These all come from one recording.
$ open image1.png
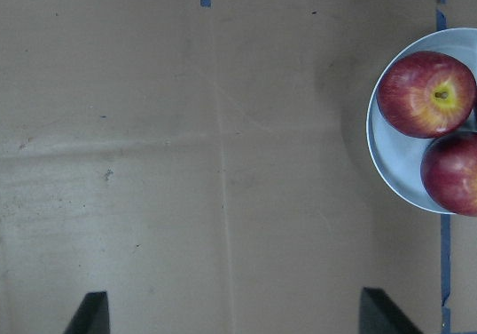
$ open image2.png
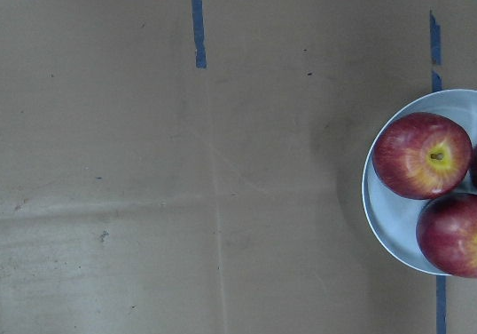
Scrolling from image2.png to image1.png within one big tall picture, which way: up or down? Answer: Down
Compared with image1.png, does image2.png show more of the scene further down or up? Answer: Up
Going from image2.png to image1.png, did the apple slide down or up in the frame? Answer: Up
